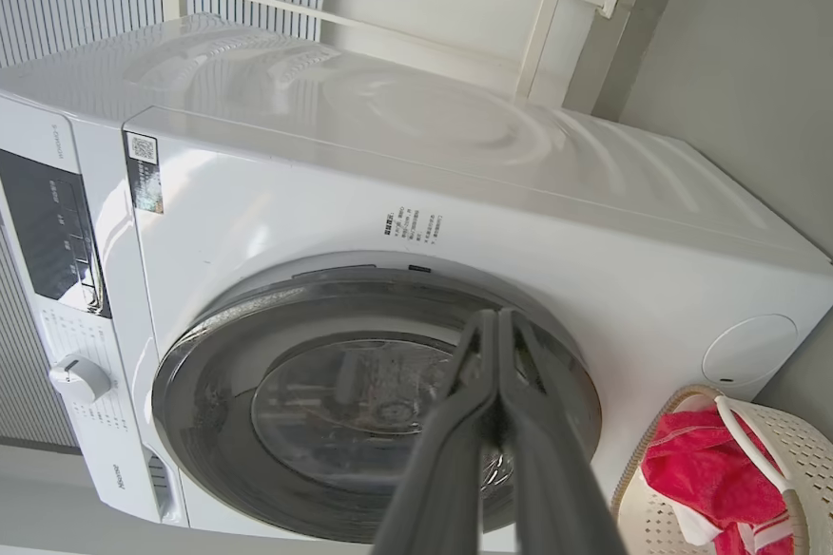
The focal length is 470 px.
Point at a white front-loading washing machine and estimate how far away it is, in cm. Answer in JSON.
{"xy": [281, 200], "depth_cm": 38.4}
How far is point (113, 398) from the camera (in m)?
0.47
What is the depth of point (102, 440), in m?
0.51
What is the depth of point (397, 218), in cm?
39.8
